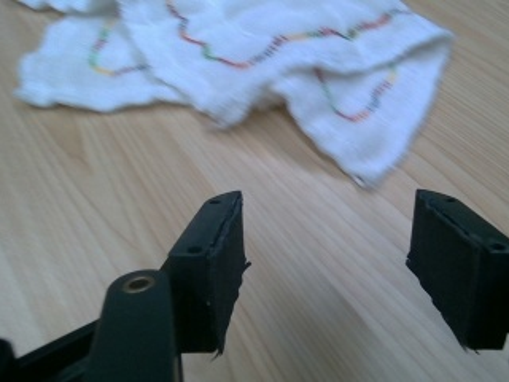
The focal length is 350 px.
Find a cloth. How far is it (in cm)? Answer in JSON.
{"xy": [280, 54], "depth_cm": 19.2}
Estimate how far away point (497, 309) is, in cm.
7.1
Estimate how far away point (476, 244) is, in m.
0.070
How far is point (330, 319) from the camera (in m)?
0.128
